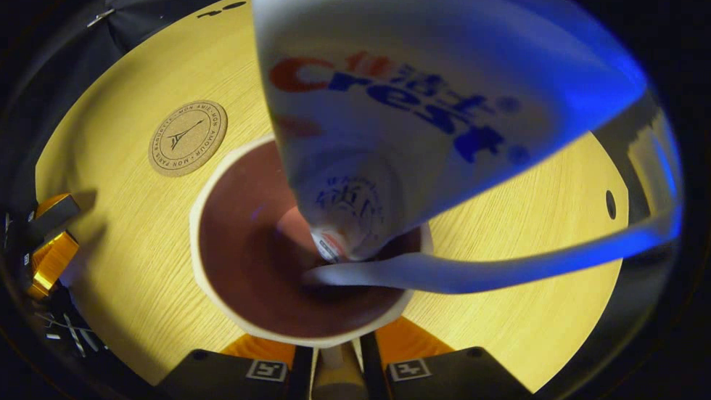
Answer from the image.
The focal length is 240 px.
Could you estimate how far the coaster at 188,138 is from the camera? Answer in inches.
About 7.0 in.
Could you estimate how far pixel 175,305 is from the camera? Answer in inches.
About 5.3 in.
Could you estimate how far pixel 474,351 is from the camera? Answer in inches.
About 2.4 in.
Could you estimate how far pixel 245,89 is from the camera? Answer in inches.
About 7.8 in.
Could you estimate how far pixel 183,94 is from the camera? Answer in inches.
About 7.5 in.
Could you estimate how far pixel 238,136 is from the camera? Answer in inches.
About 7.2 in.
